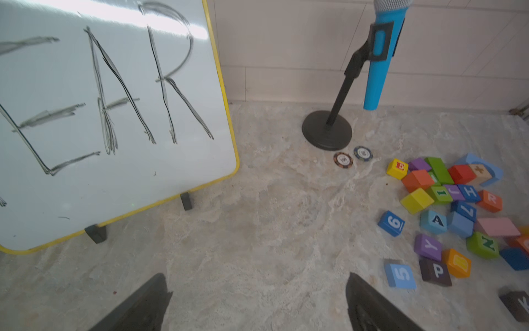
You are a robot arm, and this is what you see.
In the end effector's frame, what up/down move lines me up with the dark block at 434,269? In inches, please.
It's 6.1in down in the gripper's frame.
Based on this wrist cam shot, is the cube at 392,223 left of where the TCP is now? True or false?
false
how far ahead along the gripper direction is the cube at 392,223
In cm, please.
Looks like 17.7cm.
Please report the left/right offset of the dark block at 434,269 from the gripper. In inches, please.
Just about 10.4in right.
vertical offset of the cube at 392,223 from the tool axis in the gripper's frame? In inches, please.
It's 4.7in down in the gripper's frame.
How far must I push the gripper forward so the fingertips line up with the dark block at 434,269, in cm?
I'd say 12.2cm.
